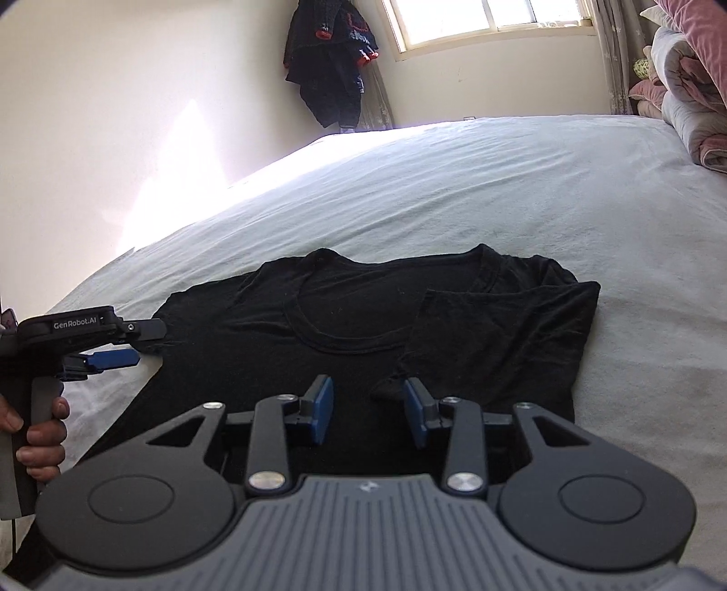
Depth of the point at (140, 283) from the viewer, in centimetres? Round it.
57 cm from the camera.
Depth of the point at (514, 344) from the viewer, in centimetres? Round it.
19 cm from the camera.
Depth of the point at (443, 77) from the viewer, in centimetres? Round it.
188 cm from the camera.
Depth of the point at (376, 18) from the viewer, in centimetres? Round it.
179 cm from the camera.
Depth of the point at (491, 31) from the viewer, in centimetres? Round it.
154 cm from the camera.
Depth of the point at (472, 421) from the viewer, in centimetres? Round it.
8 cm from the camera.
